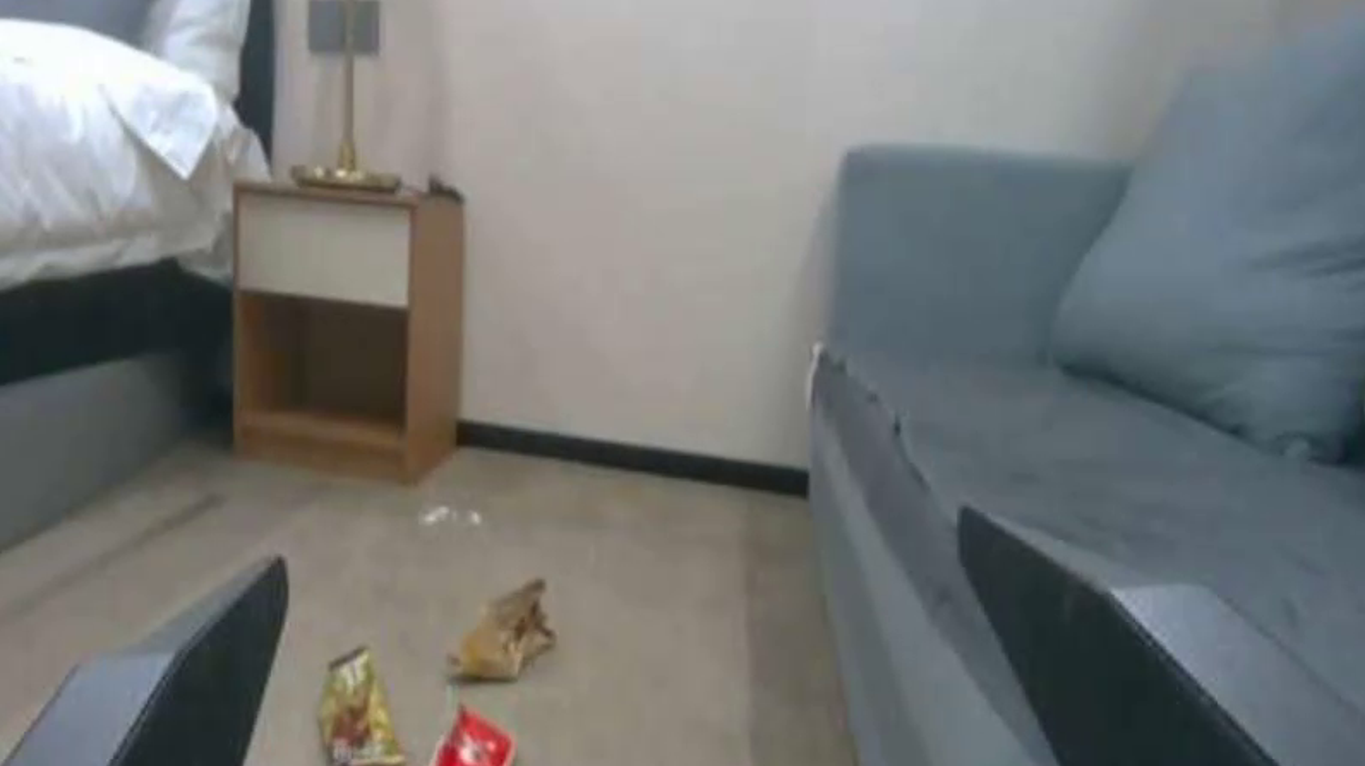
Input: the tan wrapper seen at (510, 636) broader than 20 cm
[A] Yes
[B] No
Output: [B]
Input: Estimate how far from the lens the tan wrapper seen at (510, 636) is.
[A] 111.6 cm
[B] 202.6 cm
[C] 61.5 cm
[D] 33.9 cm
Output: [A]
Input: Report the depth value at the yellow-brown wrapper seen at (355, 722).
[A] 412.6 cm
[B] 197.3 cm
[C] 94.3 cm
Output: [C]
